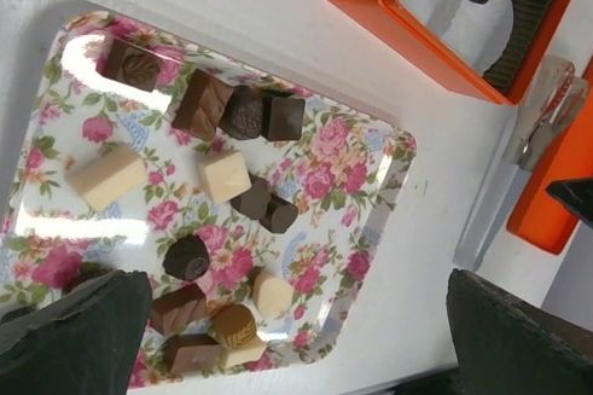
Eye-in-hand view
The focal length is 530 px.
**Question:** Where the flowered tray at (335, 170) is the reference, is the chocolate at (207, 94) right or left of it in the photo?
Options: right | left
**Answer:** left

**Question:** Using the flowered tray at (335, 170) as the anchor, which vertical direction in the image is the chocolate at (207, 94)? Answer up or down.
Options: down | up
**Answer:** up

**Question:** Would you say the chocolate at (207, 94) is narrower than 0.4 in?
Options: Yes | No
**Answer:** No

